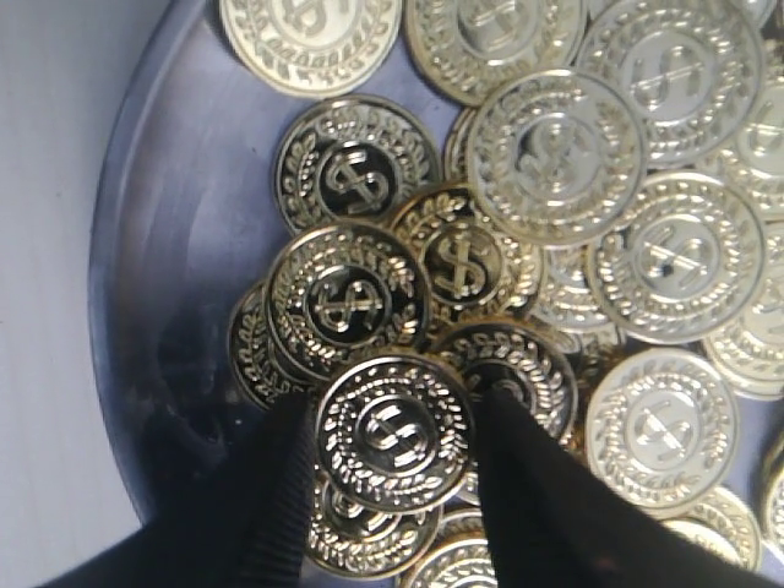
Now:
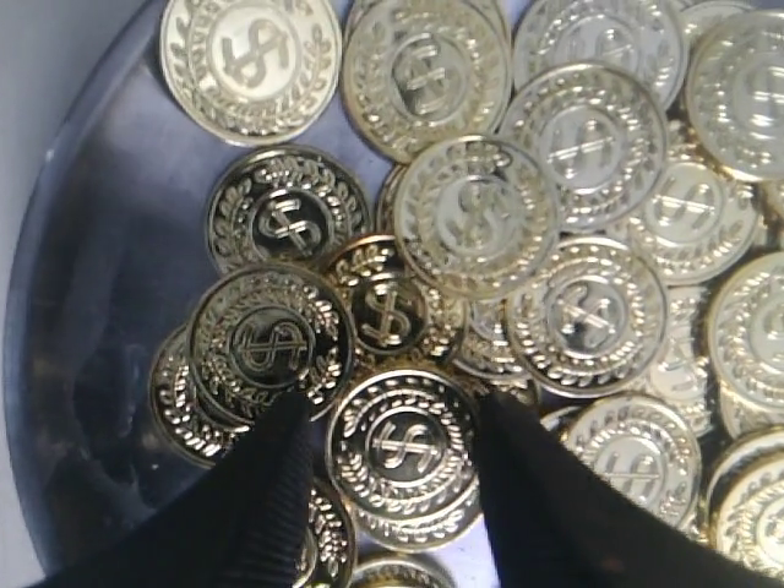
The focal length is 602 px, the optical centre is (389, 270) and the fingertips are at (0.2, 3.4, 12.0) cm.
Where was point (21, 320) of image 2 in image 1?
[103, 293]
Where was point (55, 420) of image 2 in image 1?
[142, 379]
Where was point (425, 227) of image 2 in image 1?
[500, 171]
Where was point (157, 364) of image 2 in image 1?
[234, 323]
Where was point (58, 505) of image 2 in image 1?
[149, 460]
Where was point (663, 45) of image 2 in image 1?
out of view
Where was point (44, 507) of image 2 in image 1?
[137, 461]
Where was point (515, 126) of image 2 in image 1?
[592, 57]
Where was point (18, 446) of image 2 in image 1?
[110, 403]
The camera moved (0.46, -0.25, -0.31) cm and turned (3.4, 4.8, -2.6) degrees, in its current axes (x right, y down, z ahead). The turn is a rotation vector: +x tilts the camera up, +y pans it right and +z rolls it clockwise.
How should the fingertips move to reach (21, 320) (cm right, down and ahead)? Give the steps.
Match in image 1: (103, 293)
Lens distortion: small, but the shift is too small to rely on once the turn is undone
Depth by eye ≈ 11.1 cm
Right of the camera = (x − centre x) × depth ÷ focal length = (21 − 389) × 11.1 ÷ 602 = -6.8 cm
Down from the camera = (y − centre y) × depth ÷ focal length = (320 − 270) × 11.1 ÷ 602 = 0.9 cm
Offset = (right, down, depth) − fingertips = (-6.8, 0.9, 11.1) − (0.2, 3.4, 12.0) = (-7.0, -2.5, -0.9) cm
Between the fingers? no
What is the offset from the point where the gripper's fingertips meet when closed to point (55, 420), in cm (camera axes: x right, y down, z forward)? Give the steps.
Match in image 1: (142, 379)
Lens distortion: small, but the shift is too small to rely on once the turn is undone
Depth by eye ≈ 11.5 cm
Right of the camera = (x − centre x) × depth ÷ focal length = (55 − 389) × 11.5 ÷ 602 = -6.4 cm
Down from the camera = (y − centre y) × depth ÷ focal length = (420 − 270) × 11.5 ÷ 602 = 2.9 cm
Offset = (right, down, depth) − fingertips = (-6.4, 2.9, 11.5) − (0.2, 3.4, 12.0) = (-6.6, -0.5, -0.5) cm
Between the fingers? no
